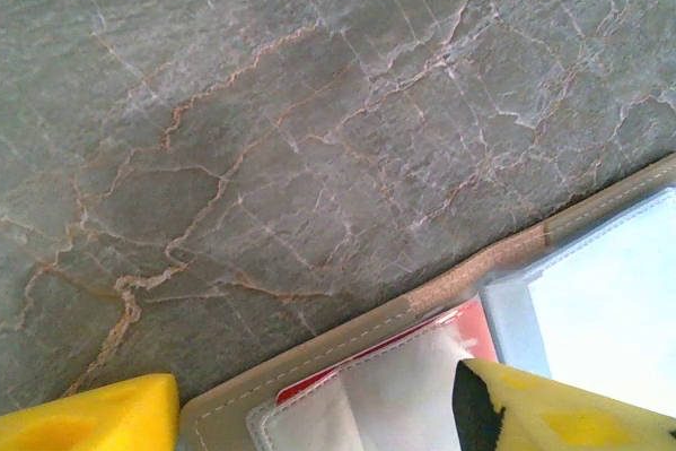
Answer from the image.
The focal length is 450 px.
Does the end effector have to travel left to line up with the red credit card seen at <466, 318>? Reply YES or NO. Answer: NO
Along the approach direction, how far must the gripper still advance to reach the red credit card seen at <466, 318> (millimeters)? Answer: Close to 20mm.
